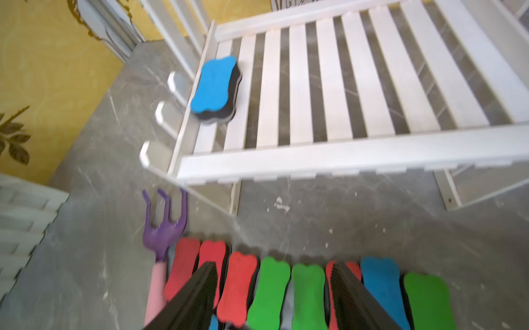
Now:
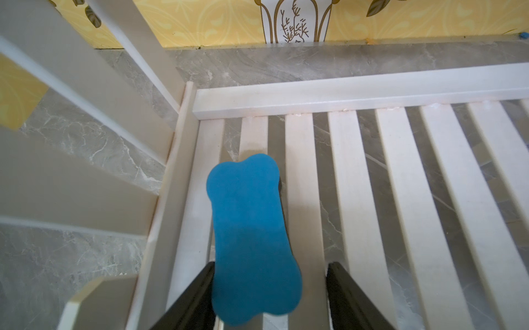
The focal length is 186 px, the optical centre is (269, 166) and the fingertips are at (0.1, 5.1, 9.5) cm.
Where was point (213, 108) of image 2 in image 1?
[225, 32]
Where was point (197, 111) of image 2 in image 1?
[217, 35]
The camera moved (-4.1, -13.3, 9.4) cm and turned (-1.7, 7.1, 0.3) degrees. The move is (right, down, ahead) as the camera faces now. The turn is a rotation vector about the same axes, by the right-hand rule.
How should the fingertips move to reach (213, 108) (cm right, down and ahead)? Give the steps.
Match in image 1: (225, 32)
Lens distortion: small, but non-square pixels can throw off triangulation
Depth ≈ 13.5 cm
Right of the camera ≈ -4.1 cm
Down from the camera ≈ -4.0 cm
From the fingertips = (right, down, depth) − fingertips = (-4.1, -4.0, 13.5) − (0.1, 5.1, 9.5) = (-4.2, -9.1, 4.0) cm
Would closing now pinch that exact spot? no
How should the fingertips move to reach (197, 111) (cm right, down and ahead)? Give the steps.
Match in image 1: (217, 35)
Lens distortion: small, but non-square pixels can throw off triangulation
Depth ≈ 13.5 cm
Right of the camera ≈ -5.2 cm
Down from the camera ≈ -3.7 cm
From the fingertips = (right, down, depth) − fingertips = (-5.2, -3.7, 13.5) − (0.1, 5.1, 9.5) = (-5.3, -8.8, 4.0) cm
Would closing now pinch that exact spot? no
